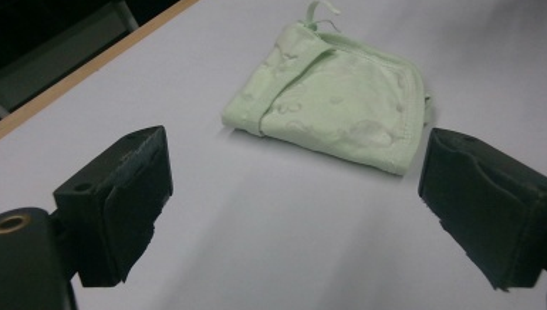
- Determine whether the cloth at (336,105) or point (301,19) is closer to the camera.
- the cloth at (336,105)
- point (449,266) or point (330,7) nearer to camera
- point (449,266)
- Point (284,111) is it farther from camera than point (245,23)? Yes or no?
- no
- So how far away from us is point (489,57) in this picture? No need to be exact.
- around 0.23 metres
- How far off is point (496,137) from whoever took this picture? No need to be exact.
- around 0.18 metres
